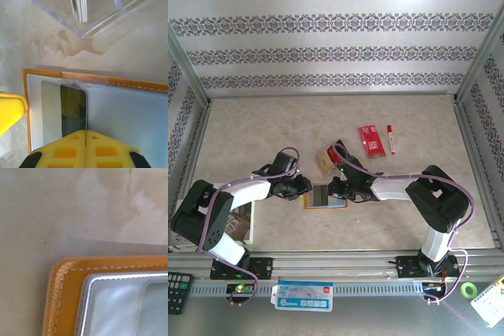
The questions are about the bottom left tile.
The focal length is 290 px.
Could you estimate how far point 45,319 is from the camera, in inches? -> Roughly 3.5 in from the viewpoint.
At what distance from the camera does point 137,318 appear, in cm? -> Roughly 10.4 cm.
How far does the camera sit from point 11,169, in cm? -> I'd estimate 7.8 cm.
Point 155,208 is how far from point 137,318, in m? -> About 0.041 m.
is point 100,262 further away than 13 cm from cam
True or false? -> false
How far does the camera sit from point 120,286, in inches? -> It's 3.8 in away.
